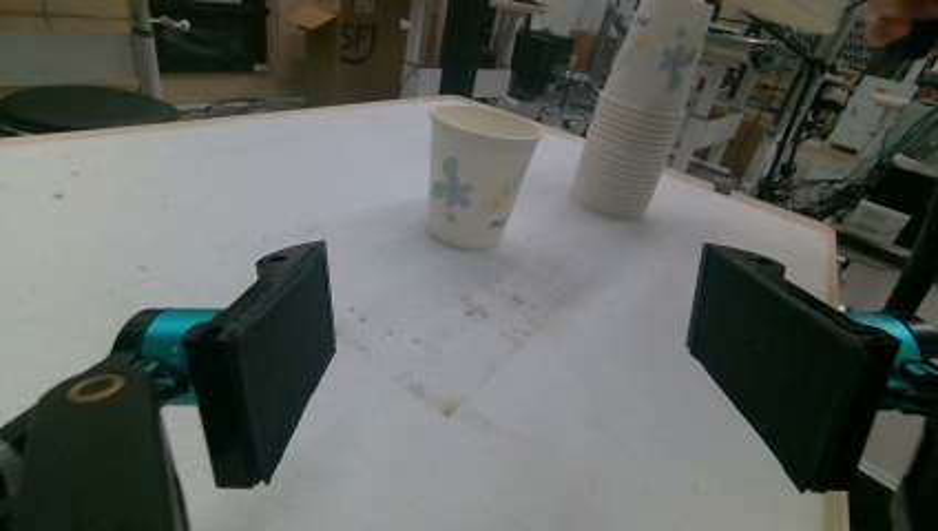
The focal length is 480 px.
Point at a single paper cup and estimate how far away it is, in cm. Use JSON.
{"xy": [478, 175], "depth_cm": 29.0}
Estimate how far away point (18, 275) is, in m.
0.22
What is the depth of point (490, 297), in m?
0.28
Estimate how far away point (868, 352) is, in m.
0.06
